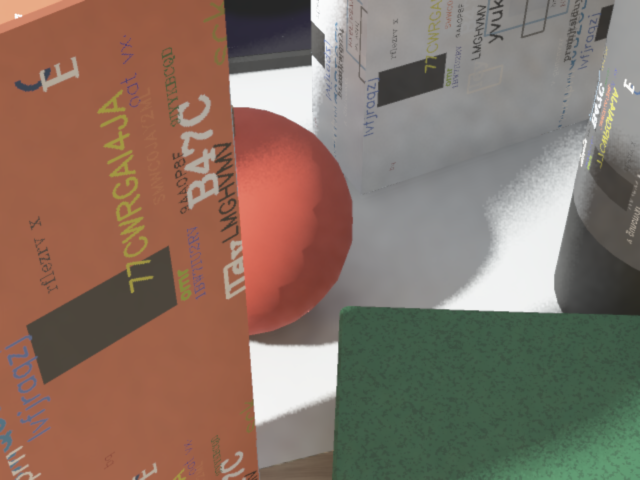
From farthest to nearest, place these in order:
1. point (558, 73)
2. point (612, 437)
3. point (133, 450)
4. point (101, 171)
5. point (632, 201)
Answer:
point (558, 73)
point (632, 201)
point (612, 437)
point (133, 450)
point (101, 171)

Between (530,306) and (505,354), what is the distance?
0.068 m

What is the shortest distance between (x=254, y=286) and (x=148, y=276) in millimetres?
106

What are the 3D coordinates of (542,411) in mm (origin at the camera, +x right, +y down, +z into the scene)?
(57, 44, 255)

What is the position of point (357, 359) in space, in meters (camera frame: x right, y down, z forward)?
(0.010, 0.032, 0.267)

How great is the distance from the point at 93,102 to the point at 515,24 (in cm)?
23.8

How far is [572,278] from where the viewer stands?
31.8 cm

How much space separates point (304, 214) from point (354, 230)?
7.8cm

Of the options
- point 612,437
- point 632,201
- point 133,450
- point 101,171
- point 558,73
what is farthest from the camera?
point 558,73

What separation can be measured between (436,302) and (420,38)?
0.090 meters

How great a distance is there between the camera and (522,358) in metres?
0.268

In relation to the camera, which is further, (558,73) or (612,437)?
(558,73)

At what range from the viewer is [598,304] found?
0.308 m

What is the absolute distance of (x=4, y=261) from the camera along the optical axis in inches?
6.07

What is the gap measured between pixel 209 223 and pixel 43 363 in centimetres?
3.9

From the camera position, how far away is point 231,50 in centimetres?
43.4

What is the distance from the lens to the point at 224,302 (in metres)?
0.199

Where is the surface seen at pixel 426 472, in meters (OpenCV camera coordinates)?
(0.026, 0.057, 0.241)

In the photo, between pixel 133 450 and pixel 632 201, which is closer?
pixel 133 450

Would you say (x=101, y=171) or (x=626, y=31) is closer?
(x=101, y=171)

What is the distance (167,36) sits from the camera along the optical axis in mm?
153

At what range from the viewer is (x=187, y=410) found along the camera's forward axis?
0.689ft

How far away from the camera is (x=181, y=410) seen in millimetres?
209
